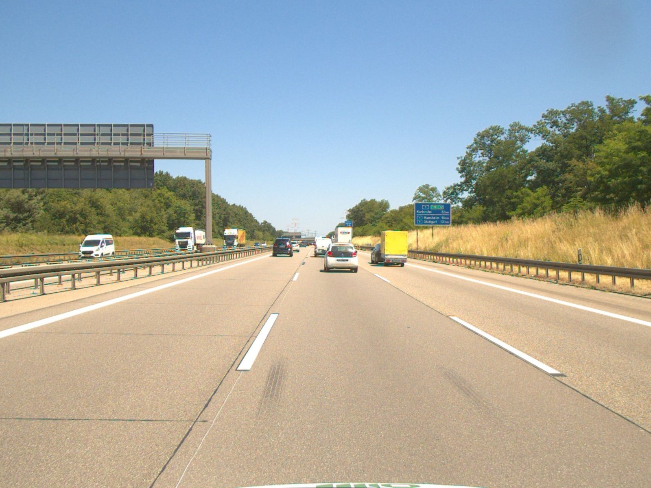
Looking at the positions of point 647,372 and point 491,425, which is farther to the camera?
point 647,372

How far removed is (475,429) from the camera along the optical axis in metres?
5.30

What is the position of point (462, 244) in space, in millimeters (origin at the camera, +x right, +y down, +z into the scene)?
(11438, 16, 54568)

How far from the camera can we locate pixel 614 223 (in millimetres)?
31609

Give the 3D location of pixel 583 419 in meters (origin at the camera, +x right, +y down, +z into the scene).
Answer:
(2.20, 1.43, 5.59)

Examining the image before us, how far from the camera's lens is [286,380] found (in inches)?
279

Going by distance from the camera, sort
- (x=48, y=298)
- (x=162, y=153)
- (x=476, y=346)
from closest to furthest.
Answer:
(x=476, y=346)
(x=48, y=298)
(x=162, y=153)

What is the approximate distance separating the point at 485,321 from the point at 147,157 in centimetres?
3932

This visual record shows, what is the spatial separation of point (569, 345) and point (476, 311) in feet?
15.1

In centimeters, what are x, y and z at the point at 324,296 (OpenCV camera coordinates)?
(-2, 135, 1781)

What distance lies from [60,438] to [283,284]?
56.3 feet

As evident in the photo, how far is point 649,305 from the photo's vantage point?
1654 cm

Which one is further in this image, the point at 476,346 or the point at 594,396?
the point at 476,346

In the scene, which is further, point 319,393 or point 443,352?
point 443,352

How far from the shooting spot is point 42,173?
48.5m

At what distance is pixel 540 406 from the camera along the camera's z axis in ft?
19.7

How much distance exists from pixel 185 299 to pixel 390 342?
7.49 metres

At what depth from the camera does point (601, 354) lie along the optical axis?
29.4 feet

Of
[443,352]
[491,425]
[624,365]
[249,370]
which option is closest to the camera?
[491,425]

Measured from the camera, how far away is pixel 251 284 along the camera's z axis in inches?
855

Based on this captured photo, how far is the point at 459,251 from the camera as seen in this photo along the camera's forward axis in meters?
54.5

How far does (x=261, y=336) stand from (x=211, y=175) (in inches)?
1527

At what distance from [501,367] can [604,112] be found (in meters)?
75.4
